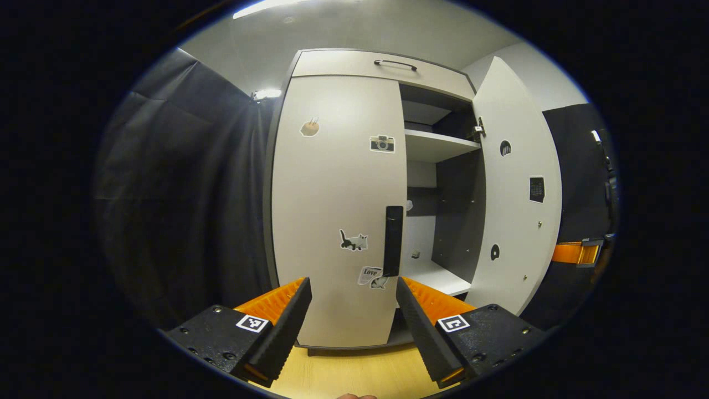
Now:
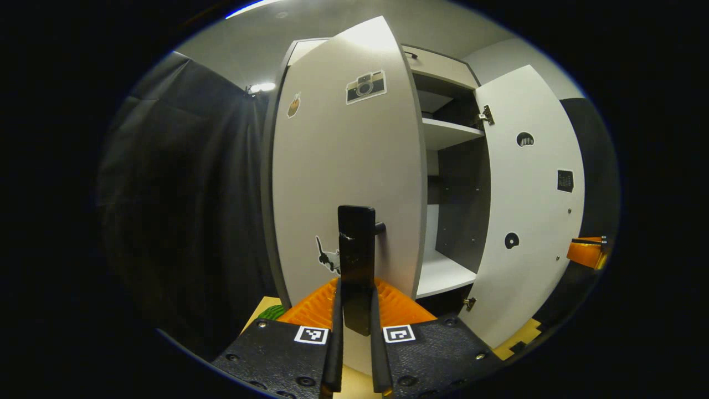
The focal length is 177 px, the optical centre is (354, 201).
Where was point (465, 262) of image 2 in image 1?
[460, 272]
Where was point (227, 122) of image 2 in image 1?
[233, 127]
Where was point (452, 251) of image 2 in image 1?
[448, 261]
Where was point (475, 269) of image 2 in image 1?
[469, 279]
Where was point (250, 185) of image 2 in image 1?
[252, 191]
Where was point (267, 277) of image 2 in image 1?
[264, 280]
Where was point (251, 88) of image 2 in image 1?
[257, 95]
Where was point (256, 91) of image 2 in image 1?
[262, 98]
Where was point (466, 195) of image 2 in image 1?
[461, 207]
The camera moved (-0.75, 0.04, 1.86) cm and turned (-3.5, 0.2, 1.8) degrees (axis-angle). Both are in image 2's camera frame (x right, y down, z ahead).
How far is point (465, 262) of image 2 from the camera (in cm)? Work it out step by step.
In image 1: (460, 272)
Lens distortion: too large to triangulate
Depth by eye ~ 43.9 cm
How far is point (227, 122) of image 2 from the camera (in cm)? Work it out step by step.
In image 1: (233, 127)
Lens distortion: too large to triangulate
Depth by eye ~ 66.0 cm
